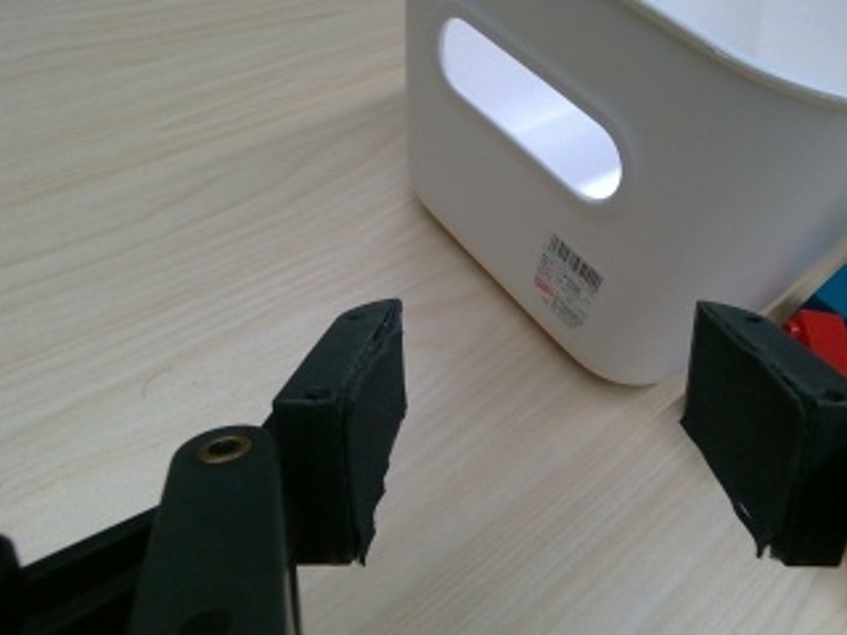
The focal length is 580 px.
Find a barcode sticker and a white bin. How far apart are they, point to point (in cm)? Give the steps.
Barcode sticker: pixel (567, 279), depth ~ 20.7 cm
White bin: pixel (657, 141), depth ~ 14.8 cm
Gap in the image plane ~ 3.6 cm
Depth gap = 20.7 - 14.8 = 5.9 cm
Total distance = sqrt(gap in the image plane**2 + depth gap**2) = sqrt(3.6**2 + 5.9**2) = 6.9 cm
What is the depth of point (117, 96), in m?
0.30
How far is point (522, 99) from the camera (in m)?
0.32
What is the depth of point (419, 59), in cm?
21.4
